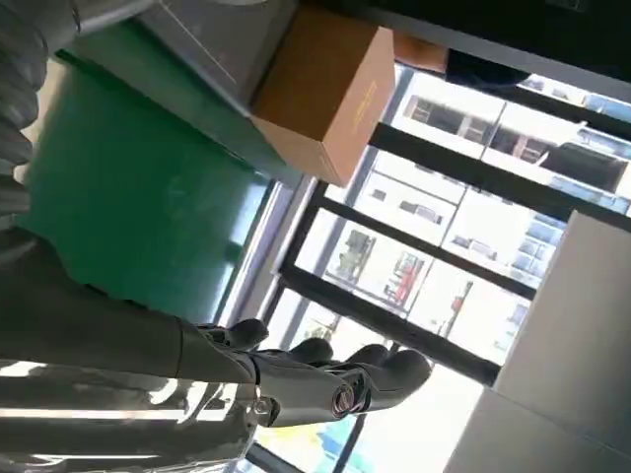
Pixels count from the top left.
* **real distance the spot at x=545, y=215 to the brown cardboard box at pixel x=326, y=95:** 2.5 m
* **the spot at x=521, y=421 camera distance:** 2.4 m
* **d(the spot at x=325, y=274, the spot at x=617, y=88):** 2.5 m
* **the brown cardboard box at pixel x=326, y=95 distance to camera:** 0.5 m
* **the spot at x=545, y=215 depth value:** 2.6 m
